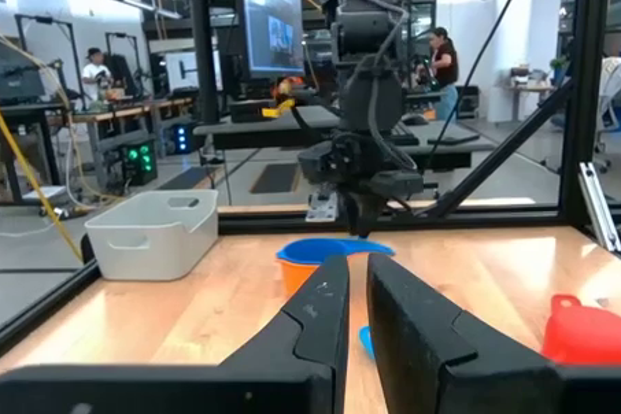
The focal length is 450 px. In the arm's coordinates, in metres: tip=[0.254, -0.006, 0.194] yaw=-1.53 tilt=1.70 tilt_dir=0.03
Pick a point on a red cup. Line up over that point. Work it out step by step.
Red cup: pixel (592, 337)
Where the gripper would land: below the image
Gap right in the image ≈ 0.203 m
Gap up in the image ≈ 0.221 m
Image right, in the arm's axes = (cos(yaw), sin(yaw)) = (cos(-1.53), sin(-1.53)) = (0.041, -0.999)
Image up, in the arm's axes = (-sin(yaw), cos(yaw)) = (0.999, 0.041)
Move = gap right × image right + gap up × image up = 0.203 × (0.041, -0.999) + 0.221 × (0.999, 0.041) = (0.229, -0.194) m
New position = tip + move = (0.254, -0.006) + (0.229, -0.194) = (0.483, -0.200) m
Length of the move = √(0.229² + (-0.194)²) = 0.300 m
Lined up before moving (within 0.02 m)? 0.300 ≥ 0.02, so no
